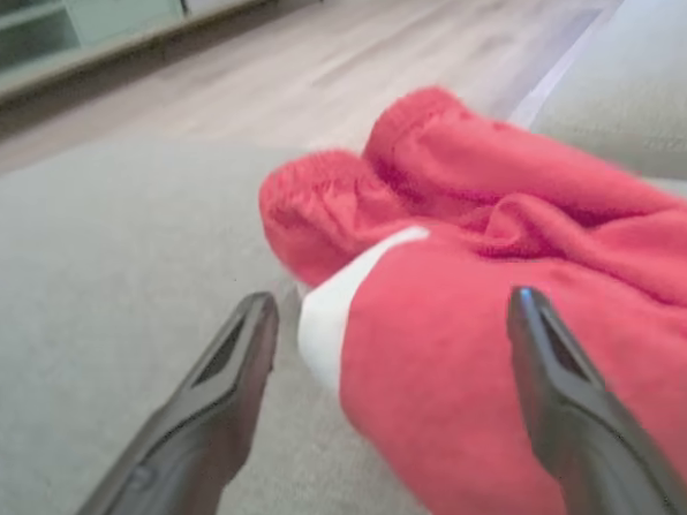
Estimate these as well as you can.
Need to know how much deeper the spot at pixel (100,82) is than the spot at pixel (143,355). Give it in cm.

205 cm.

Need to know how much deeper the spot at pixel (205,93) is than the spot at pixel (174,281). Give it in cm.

162 cm.

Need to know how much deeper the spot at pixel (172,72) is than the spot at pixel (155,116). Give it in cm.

43 cm.

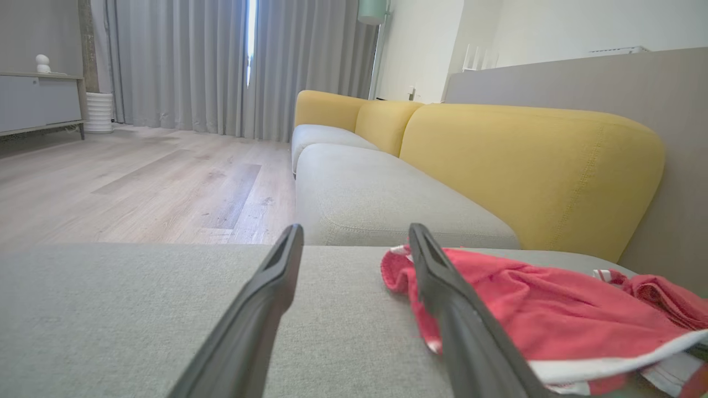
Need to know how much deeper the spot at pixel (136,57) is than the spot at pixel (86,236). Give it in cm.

187 cm.

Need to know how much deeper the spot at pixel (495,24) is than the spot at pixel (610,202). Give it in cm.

104 cm.

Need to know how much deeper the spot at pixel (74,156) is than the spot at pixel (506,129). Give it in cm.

83 cm.

